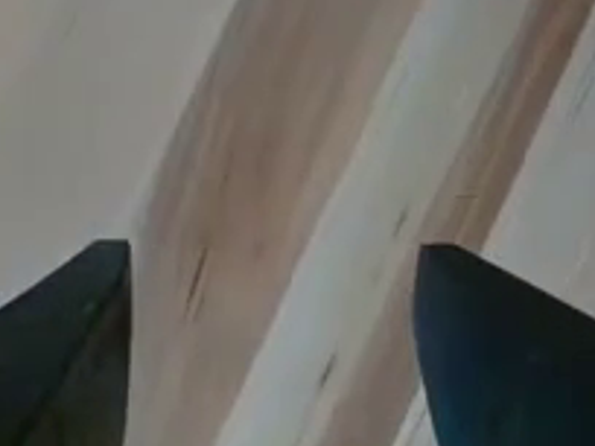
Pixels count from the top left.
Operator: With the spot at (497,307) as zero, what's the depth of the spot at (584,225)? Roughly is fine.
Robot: By about 18 cm.
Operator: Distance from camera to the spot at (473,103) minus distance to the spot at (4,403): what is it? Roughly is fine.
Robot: My estimate is 19 cm.
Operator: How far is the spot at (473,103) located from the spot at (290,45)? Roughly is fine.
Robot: They're about 5 cm apart.
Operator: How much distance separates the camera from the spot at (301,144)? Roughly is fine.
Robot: Depth: 25 cm.
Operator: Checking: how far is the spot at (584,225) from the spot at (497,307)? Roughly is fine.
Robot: Straight line: 19 cm.
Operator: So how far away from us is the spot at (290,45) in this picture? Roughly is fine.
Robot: It's about 25 cm away.
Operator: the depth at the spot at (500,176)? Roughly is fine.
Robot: 26 cm from the camera.
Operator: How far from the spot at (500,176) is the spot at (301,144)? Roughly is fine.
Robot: It comes to 6 cm.
